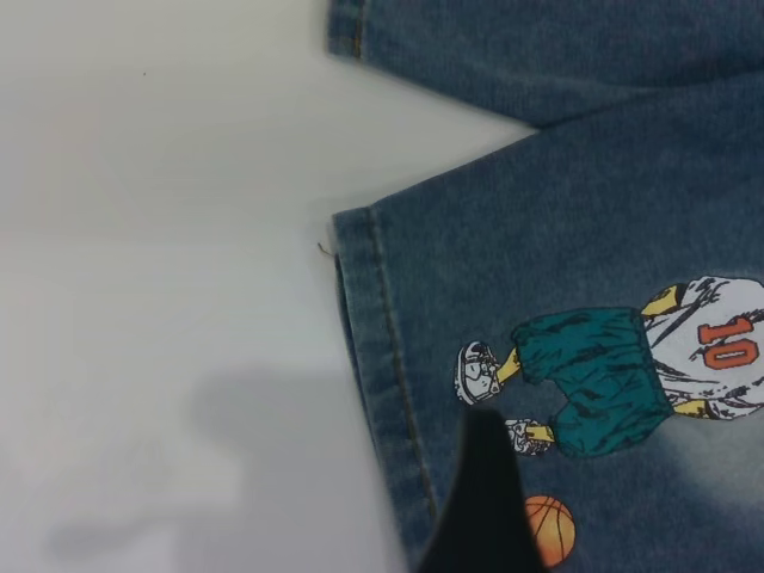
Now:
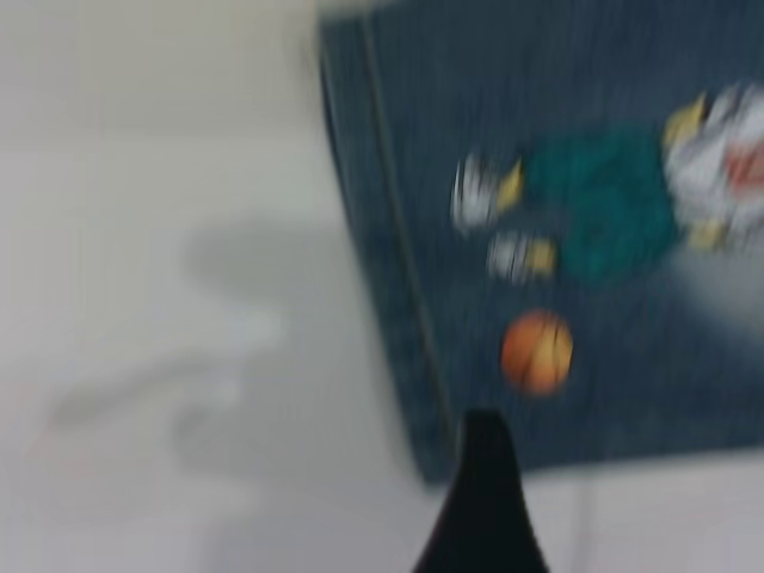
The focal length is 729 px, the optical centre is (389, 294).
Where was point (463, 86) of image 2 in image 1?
[463, 276]
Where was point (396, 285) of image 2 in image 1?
[405, 460]
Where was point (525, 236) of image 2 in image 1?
[525, 412]
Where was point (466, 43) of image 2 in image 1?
[464, 239]
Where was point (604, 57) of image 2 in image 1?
[588, 250]
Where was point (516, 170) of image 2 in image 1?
[514, 350]
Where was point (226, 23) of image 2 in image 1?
[252, 223]
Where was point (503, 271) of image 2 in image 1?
hidden
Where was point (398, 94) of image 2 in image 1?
[404, 283]
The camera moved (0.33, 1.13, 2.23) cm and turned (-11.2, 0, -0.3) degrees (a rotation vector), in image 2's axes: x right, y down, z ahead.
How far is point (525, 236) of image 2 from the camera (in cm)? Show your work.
Match in image 1: (525, 412)
Lens distortion: small
Corrected for the turn = (525, 412) rotated by (11.2, 0, 0.3) degrees = (523, 269)
Shift in y = 269 - 236 = 33 px
Pixels from centre = 269 - 294 = -25 px
Depth = (focal length * move down - pixels from centre * move ahead) / shift = (729 * 1.13 - (-25) * 2.23) / 33 = (823.77 - (-55.75)) / 33 = 879.52 / 33 = 26.7 cm
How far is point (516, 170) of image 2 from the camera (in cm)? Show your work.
Match in image 1: (514, 350)
Lens distortion: small
Corrected for the turn = (514, 350) rotated by (11.2, 0, 0.3) degrees = (515, 208)
Shift in y = 208 - 170 = 38 px
Pixels from centre = 208 - 294 = -86 px
Depth = (focal length * move down - pixels from centre * move ahead) / shift = (729 * 1.13 - (-86) * 2.23) / 38 = (823.77 - (-191.78)) / 38 = 1015.55 / 38 = 26.7 cm
